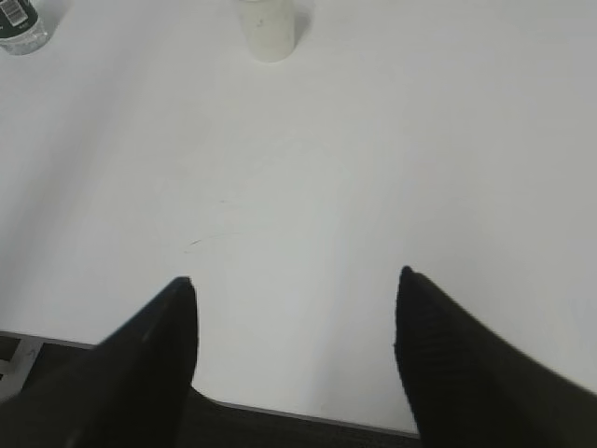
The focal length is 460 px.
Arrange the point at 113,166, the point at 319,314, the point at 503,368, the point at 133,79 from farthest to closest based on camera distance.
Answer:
the point at 133,79 > the point at 113,166 > the point at 319,314 > the point at 503,368

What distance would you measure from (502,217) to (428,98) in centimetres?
15.2

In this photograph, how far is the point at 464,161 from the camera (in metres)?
0.42

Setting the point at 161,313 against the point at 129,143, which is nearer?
the point at 161,313

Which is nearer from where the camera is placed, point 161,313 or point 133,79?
point 161,313

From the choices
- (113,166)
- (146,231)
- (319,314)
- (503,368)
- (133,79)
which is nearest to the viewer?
(503,368)

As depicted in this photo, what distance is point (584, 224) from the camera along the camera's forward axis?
373mm

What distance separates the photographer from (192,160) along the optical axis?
0.45 meters

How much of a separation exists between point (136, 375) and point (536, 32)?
0.56 metres

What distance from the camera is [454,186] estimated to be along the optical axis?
406mm

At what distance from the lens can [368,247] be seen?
0.38 meters

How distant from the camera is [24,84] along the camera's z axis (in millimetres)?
542

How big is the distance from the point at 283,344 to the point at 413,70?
32.3cm

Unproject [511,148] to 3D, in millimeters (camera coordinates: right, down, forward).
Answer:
(194, -53, 423)

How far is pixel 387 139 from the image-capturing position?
0.44m

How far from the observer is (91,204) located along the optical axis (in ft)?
1.42

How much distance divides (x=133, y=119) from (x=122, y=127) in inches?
0.56

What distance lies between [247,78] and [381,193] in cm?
21.3

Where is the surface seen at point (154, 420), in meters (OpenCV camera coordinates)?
(-0.028, 0.040, 0.087)

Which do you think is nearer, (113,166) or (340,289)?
(340,289)

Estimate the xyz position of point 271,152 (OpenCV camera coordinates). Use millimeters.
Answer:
(-28, -54, 449)

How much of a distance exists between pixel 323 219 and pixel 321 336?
0.10 meters

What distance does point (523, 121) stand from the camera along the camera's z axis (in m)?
0.44
